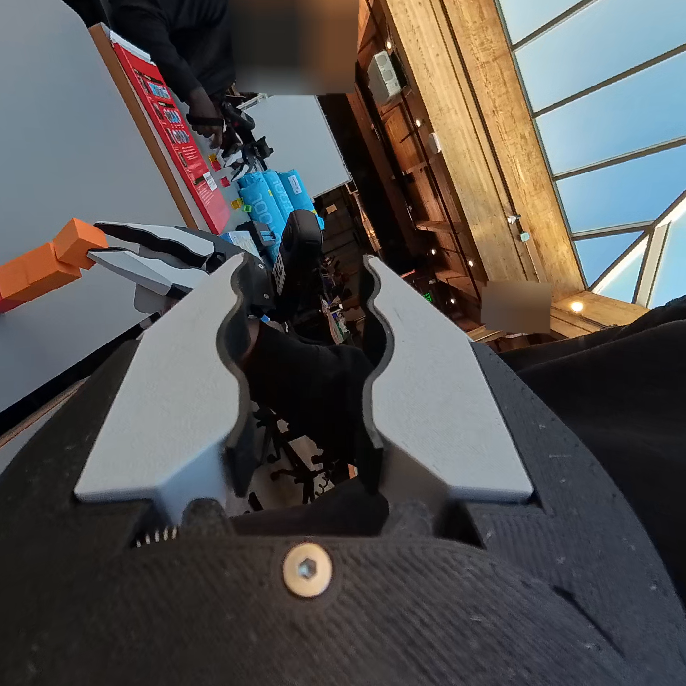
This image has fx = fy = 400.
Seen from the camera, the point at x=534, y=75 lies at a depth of 4.79 meters.
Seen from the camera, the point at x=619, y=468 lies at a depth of 0.23 meters.
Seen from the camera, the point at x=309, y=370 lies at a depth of 0.46 meters.
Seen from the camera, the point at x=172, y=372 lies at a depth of 0.08 meters.
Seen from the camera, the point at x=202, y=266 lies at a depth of 0.36 meters.
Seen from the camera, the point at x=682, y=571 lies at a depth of 0.19 meters.
